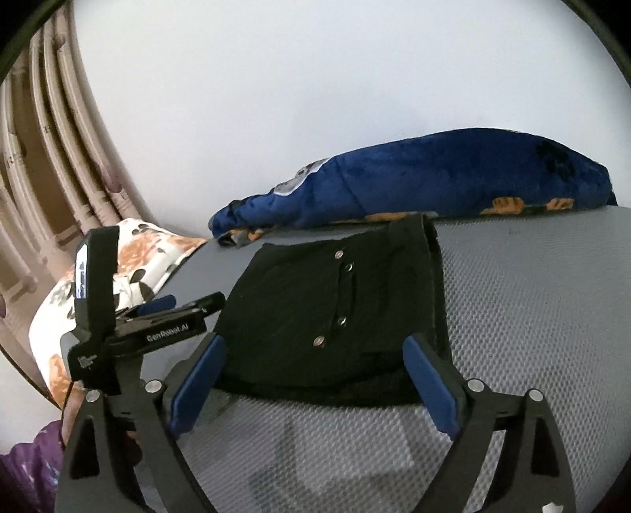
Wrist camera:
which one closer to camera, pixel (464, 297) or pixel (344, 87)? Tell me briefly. pixel (464, 297)
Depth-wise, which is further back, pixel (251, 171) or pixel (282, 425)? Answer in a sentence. Pixel (251, 171) is the farther one.
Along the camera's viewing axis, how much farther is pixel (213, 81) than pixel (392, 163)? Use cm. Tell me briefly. 8.2cm, approximately.
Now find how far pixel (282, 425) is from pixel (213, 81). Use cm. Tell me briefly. approx 71.1cm
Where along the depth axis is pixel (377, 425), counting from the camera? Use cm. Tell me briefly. Around 15.5cm.
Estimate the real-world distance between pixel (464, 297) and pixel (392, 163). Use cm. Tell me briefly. About 25.2cm apart.
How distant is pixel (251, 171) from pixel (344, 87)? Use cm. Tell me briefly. roughly 32.7cm
